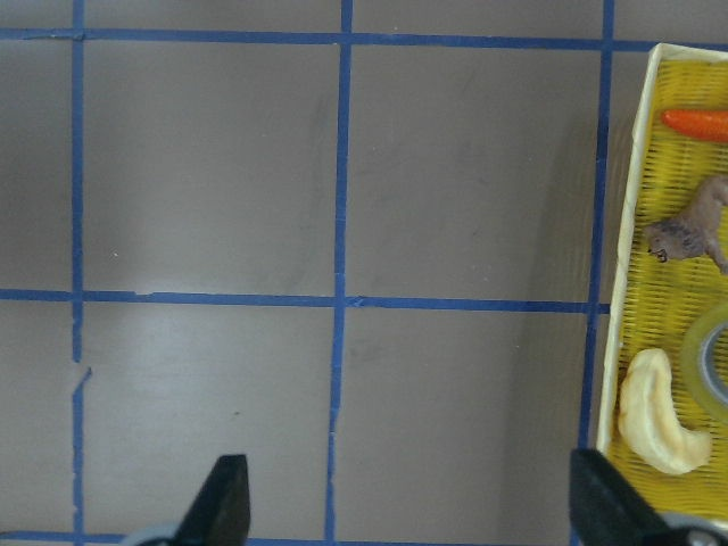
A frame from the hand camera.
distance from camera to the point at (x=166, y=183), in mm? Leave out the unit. 481
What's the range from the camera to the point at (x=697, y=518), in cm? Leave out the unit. 46.3
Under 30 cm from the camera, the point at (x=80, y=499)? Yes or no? no
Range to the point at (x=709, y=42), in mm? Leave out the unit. 471
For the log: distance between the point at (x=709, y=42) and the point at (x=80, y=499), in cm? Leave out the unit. 72.1
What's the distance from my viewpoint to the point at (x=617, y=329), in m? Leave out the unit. 0.423
